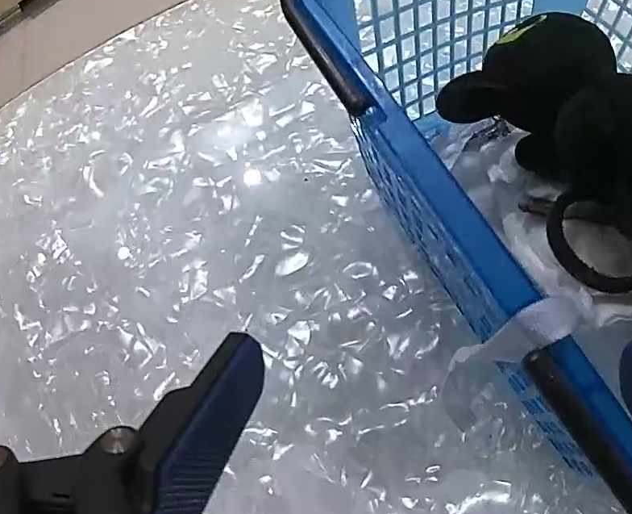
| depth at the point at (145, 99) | 33.6 centimetres |
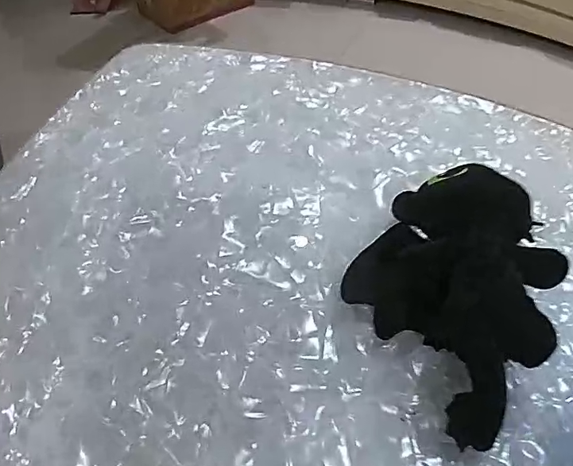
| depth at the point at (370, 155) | 35.1 centimetres |
